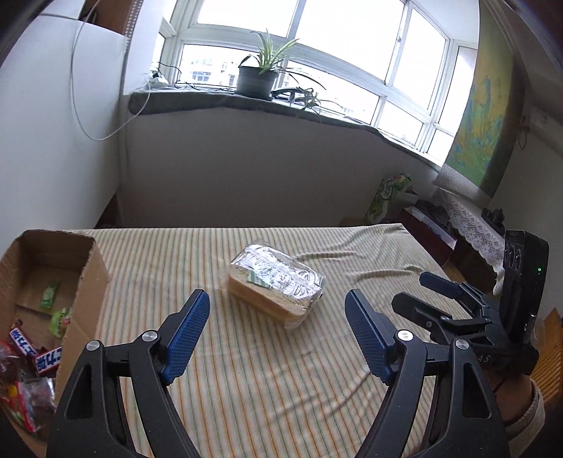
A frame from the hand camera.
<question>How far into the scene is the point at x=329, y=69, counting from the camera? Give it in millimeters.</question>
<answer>approximately 1160 mm</answer>
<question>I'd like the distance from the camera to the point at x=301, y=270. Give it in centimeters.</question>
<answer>approximately 27 cm</answer>
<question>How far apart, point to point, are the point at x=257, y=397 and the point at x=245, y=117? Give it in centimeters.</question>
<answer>approximately 68 cm</answer>
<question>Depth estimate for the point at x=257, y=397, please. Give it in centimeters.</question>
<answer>approximately 16 cm</answer>
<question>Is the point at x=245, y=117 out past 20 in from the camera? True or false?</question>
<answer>true</answer>
